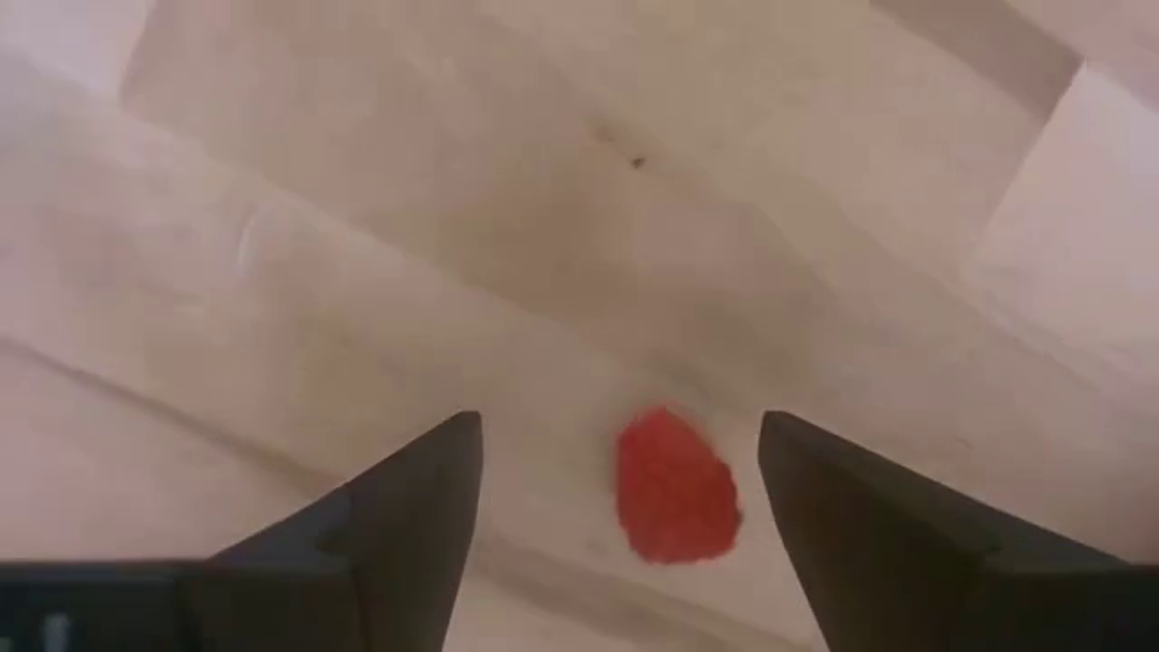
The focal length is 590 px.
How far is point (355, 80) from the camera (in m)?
0.11
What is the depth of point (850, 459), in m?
0.08
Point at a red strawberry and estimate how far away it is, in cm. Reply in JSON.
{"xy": [674, 479], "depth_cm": 12.3}
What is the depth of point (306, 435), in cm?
11.7
